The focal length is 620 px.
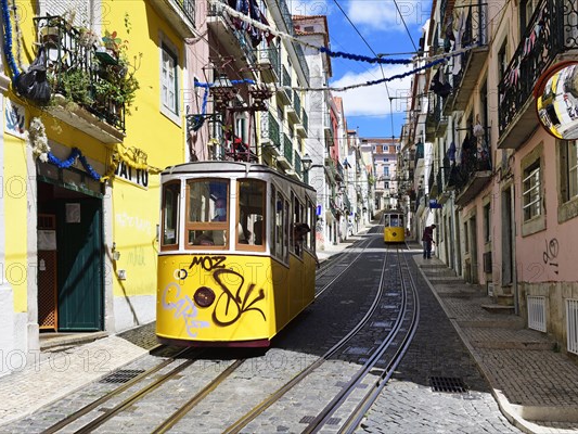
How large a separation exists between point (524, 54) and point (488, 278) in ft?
25.5

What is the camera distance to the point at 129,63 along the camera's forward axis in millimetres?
11607

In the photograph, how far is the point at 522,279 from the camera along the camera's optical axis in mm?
11464

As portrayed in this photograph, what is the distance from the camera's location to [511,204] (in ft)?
43.5

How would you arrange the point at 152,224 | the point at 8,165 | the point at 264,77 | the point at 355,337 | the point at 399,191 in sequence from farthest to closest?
the point at 399,191 → the point at 264,77 → the point at 152,224 → the point at 355,337 → the point at 8,165

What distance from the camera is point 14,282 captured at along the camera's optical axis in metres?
7.77

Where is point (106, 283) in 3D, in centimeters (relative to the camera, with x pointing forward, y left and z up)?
(1041, 308, -113)

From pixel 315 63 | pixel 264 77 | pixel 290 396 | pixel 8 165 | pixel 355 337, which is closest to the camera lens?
pixel 290 396

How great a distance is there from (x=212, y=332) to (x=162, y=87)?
6.98m

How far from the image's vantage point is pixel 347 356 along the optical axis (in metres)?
8.75

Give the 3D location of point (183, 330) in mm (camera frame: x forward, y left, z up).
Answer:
(8288, 1415, -1524)

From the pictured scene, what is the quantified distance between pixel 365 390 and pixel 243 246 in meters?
2.61

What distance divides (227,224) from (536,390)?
426 cm

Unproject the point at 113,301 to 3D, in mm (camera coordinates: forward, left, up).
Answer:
(10482, 2990, -1430)

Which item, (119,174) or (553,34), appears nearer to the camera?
(553,34)

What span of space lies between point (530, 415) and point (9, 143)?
22.2 ft

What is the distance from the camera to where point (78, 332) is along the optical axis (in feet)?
33.5

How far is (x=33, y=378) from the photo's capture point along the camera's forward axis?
288 inches

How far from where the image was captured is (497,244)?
15.1 meters

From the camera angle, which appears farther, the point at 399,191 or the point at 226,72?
the point at 399,191

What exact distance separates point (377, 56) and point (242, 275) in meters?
5.46

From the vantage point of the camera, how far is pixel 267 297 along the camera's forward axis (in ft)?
27.7
